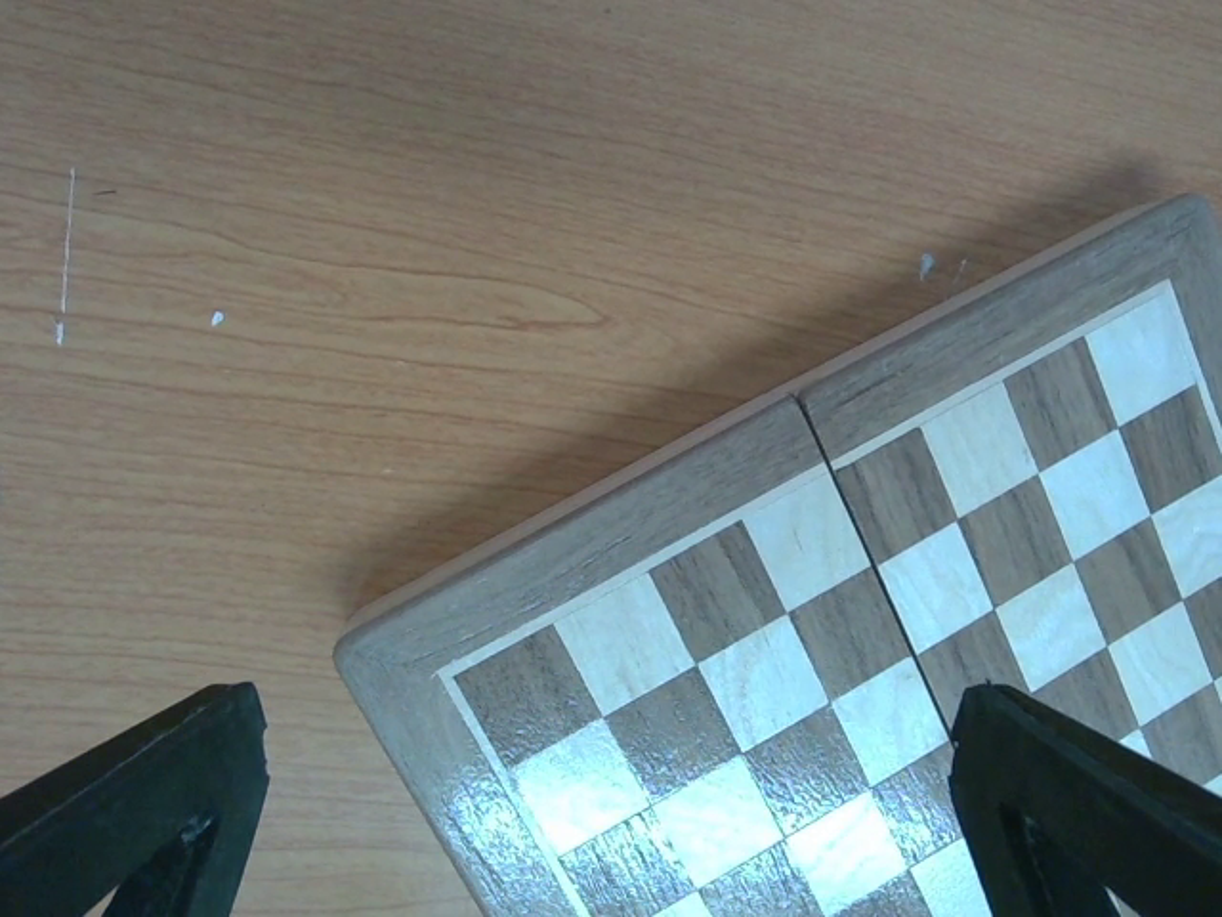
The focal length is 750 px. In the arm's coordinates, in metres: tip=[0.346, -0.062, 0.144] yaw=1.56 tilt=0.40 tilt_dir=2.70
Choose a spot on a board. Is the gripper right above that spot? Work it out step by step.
Board: at (676, 702)
Where the gripper would land: (539, 565)
Offset right in the picture ≈ 0.037 m
Offset up in the picture ≈ -0.041 m
Picture right, in the arm's axes = (cos(yaw), sin(yaw)) = (cos(1.56), sin(1.56)) = (0.011, 1.000)
Picture up, in the arm's axes = (-sin(yaw), cos(yaw)) = (-1.000, 0.011)
Move = offset right · picture right + offset up · picture up = 0.037 · (0.011, 1.000) + (-0.041) · (-1.000, 0.011) = (0.041, 0.037) m
New position = tip + move = (0.346, -0.062) + (0.041, 0.037) = (0.387, -0.025) m
Distance to move = √(0.041² + 0.037²) = 0.055 m
Lined up (within 0.02 m)? 0.055 ≥ 0.02, so no
